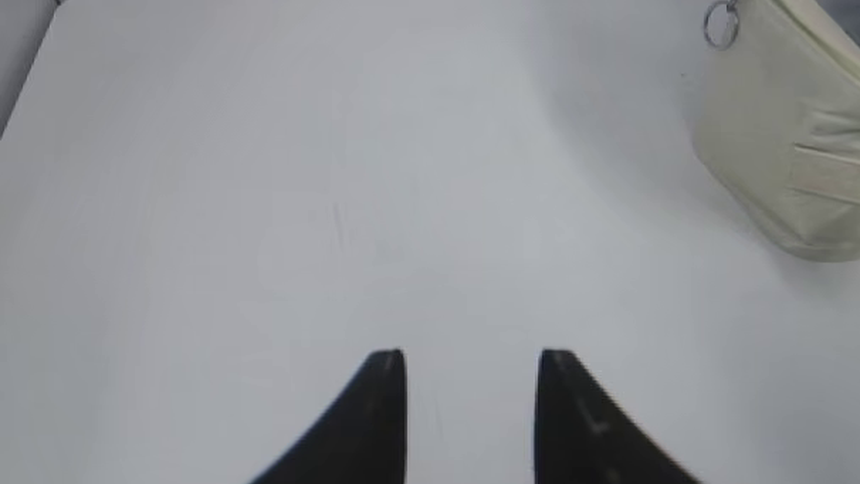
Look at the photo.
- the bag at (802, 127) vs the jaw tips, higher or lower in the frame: higher
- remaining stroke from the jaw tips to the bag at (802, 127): 265 millimeters
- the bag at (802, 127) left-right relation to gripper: right
